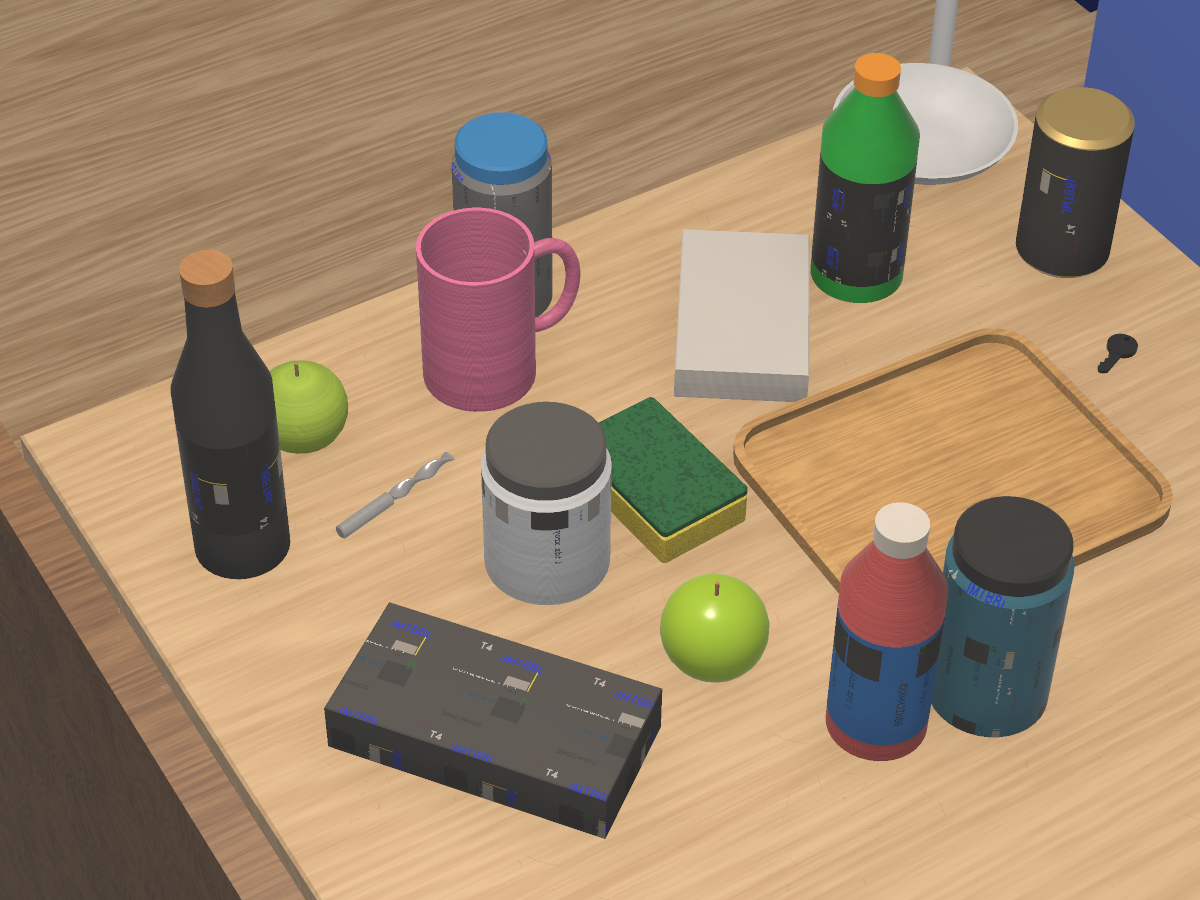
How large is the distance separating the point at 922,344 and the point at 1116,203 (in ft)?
0.545

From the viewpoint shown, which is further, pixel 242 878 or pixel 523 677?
pixel 523 677

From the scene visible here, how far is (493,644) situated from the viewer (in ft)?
5.045

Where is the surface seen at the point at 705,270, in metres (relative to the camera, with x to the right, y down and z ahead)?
(0.072, -0.123, 1.787)

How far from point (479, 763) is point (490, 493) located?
169 mm

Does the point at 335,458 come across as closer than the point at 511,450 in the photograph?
No

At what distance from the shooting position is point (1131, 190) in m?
2.106

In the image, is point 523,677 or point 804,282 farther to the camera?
point 804,282

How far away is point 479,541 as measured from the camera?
1645 mm

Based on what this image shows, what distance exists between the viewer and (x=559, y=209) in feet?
10.663

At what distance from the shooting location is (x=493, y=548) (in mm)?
1589

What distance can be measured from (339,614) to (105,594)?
1.779 ft

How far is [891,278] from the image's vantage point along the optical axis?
179.9 cm

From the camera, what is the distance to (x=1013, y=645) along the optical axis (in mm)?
1472

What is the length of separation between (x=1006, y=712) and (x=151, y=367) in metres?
1.725

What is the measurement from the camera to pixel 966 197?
1.885 meters

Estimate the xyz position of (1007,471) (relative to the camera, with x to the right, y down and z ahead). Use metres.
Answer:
(0.263, 0.014, 1.688)

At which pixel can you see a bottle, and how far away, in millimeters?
[887, 639], 1449 millimeters
